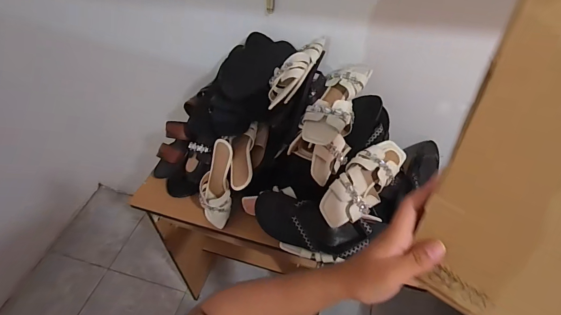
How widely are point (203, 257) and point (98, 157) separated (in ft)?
2.328

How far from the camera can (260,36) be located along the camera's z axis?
34.38 inches

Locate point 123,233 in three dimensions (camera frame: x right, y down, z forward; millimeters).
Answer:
(-713, 348, 1479)

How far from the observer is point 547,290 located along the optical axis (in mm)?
246

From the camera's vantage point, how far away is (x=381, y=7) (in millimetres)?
787

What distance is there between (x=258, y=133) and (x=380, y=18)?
40.8 cm

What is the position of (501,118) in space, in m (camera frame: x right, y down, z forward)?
(0.163, -0.029, 0.240)

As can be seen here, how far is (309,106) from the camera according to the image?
745 millimetres

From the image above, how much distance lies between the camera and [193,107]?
91.6 centimetres

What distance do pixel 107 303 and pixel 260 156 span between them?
1086 mm

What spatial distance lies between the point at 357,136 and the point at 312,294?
53.6cm

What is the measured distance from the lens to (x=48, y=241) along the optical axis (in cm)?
135.7

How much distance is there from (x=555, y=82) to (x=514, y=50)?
3.3 cm

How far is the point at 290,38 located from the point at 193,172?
438mm

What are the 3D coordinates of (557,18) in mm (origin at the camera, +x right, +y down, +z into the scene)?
(175, -88, 205)

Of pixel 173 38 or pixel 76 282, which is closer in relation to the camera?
pixel 76 282

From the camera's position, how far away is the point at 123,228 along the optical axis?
1479mm

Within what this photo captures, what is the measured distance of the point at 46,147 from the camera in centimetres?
120.3

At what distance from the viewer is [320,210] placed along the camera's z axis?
0.714 metres

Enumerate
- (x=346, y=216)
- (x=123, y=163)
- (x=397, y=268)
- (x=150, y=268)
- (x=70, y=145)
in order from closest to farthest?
(x=397, y=268) → (x=346, y=216) → (x=70, y=145) → (x=150, y=268) → (x=123, y=163)

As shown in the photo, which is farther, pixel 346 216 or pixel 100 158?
pixel 100 158

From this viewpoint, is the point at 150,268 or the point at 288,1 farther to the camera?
the point at 150,268

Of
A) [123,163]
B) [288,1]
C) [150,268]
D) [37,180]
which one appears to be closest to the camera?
[288,1]
